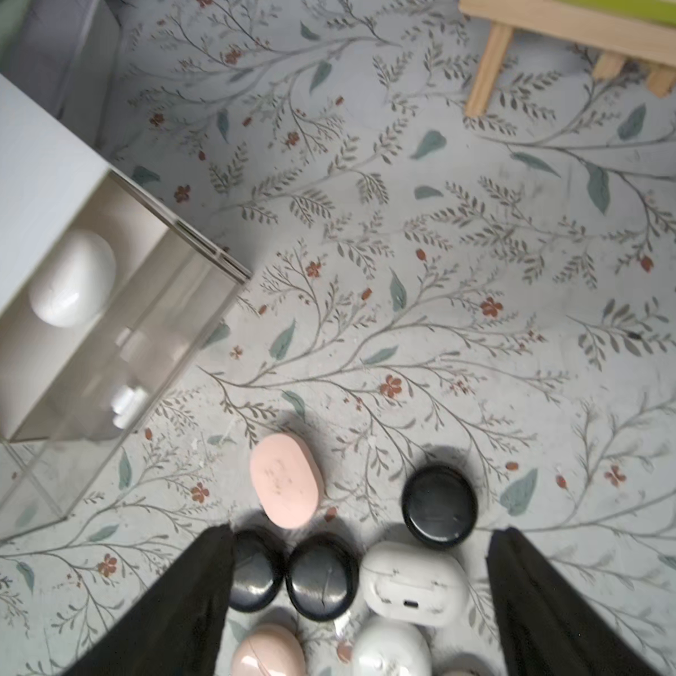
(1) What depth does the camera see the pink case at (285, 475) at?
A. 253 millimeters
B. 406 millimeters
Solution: A
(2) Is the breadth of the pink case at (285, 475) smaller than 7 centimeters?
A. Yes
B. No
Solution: A
